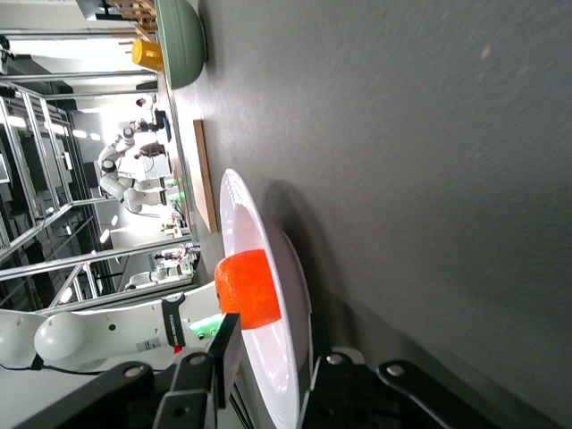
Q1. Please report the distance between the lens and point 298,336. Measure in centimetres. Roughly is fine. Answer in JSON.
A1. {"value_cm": 20}

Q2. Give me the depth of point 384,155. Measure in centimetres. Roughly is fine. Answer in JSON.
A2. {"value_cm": 13}

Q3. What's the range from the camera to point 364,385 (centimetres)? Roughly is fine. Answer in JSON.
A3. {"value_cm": 11}

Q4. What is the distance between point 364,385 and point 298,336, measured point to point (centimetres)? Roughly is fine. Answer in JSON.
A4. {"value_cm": 9}

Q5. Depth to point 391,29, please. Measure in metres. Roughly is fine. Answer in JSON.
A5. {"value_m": 0.12}

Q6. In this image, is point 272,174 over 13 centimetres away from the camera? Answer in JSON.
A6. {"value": true}

